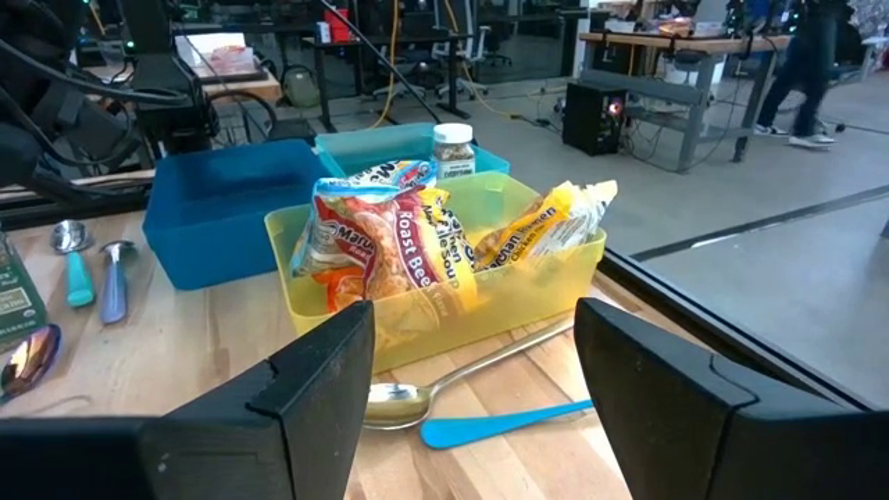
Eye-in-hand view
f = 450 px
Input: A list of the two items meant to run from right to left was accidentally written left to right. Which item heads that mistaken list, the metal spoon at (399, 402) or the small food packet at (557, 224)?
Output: The metal spoon.
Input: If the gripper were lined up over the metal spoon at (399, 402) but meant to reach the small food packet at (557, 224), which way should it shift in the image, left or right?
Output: Right.
